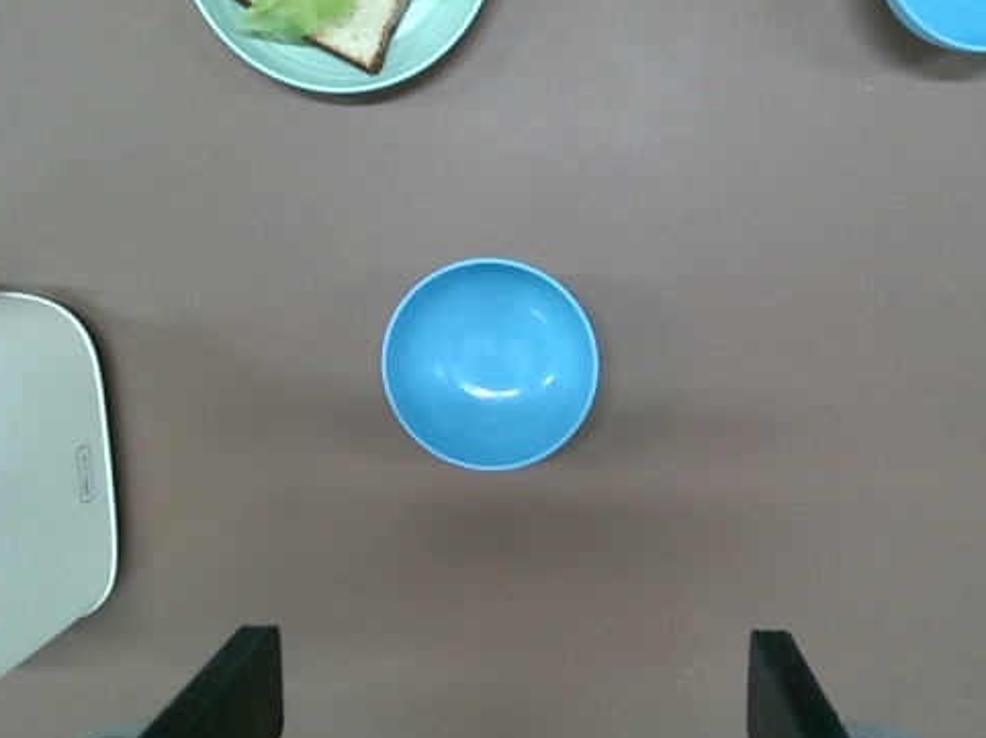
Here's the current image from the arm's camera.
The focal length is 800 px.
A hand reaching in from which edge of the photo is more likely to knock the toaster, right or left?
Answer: Left
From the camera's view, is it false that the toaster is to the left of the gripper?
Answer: No
